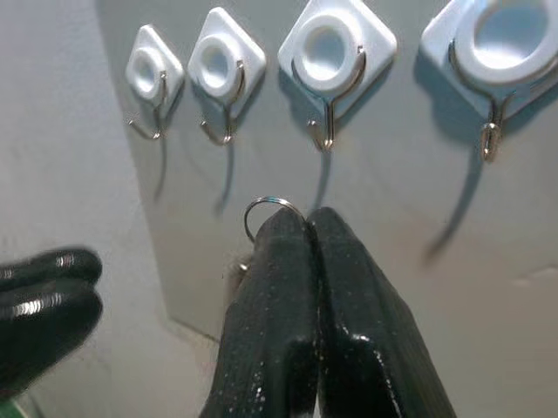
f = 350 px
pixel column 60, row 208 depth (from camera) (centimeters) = 40.9
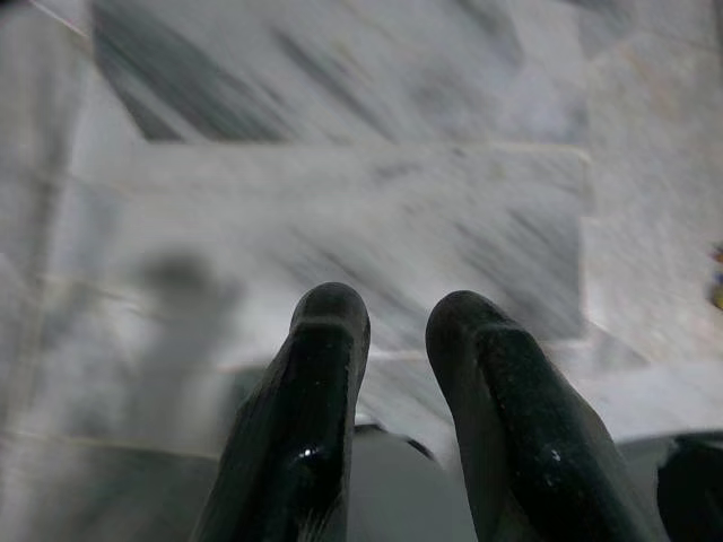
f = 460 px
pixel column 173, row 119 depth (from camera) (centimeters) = 65.5
